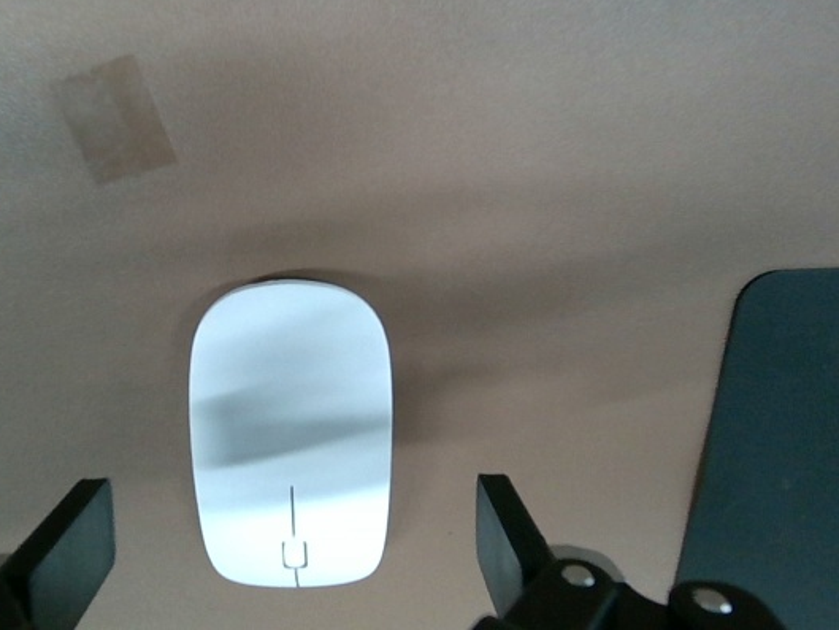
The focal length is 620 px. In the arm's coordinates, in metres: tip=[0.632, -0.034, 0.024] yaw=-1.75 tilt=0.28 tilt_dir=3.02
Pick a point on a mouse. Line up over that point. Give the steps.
Mouse: at (292, 448)
Going straight down, the gripper lands at: (300, 437)
Offset right in the picture ≈ -0.003 m
Offset up in the picture ≈ -0.004 m
Picture right, in the arm's axes = (cos(yaw), sin(yaw)) = (cos(-1.75), sin(-1.75)) = (-0.178, -0.984)
Picture up, in the arm's axes = (-sin(yaw), cos(yaw)) = (0.984, -0.178)
Move = offset right × picture right + offset up × picture up = -0.003 × (-0.178, -0.984) + (-0.004) × (0.984, -0.178) = (-0.003, 0.004) m
Target = tip + move = (0.632, -0.034) + (-0.003, 0.004) = (0.629, -0.030) m
Distance to move = √((-0.003)² + 0.004²) = 0.005 m
Already lined up (within 0.02 m)? 0.005 < 0.02, so yes
